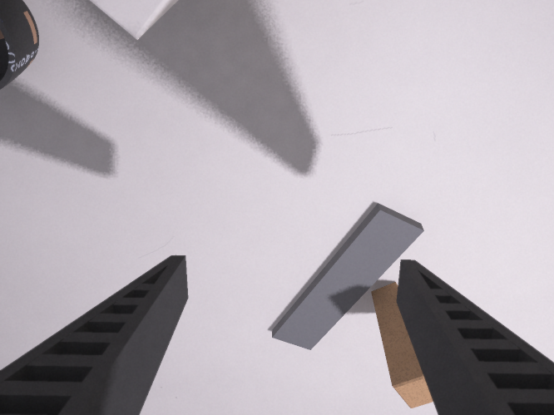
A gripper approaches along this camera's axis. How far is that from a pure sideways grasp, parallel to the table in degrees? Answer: 53
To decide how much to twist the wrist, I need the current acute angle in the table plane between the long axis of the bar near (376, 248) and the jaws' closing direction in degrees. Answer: 61
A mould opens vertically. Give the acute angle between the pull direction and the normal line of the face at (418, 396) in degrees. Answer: 0
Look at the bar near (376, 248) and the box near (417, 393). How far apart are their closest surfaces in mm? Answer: 6
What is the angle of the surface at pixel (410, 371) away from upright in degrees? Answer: 0
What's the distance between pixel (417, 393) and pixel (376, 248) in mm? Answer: 68
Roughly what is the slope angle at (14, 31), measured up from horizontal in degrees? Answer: 89
